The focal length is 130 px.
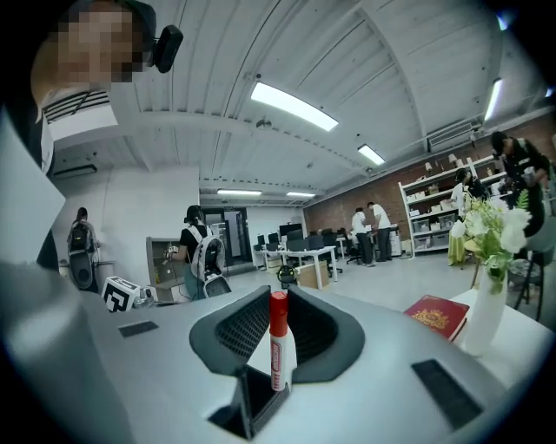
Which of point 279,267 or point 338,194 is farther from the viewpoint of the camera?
point 338,194

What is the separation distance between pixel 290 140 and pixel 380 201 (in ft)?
11.518

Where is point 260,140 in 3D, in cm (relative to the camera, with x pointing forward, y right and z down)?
(217.3, -33.4, -149.4)

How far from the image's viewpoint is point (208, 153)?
219.9 cm

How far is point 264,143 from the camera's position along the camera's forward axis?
228.0 centimetres

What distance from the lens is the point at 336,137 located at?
229.0 centimetres

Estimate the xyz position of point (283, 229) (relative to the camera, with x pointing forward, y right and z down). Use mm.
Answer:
(5017, 198, 304)

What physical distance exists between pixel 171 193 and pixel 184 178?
0.418 metres

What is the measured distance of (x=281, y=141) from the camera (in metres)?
2.045

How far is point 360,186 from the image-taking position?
413.7 centimetres

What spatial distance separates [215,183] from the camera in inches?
128.96

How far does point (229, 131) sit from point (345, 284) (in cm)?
331.3

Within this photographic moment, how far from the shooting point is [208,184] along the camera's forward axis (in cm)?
316.4

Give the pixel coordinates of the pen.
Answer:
[279,344]

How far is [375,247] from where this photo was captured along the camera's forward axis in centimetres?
354.5

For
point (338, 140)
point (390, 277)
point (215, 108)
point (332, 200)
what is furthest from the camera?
point (332, 200)

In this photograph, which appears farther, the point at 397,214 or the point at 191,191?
the point at 397,214

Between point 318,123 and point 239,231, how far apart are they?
4417 mm
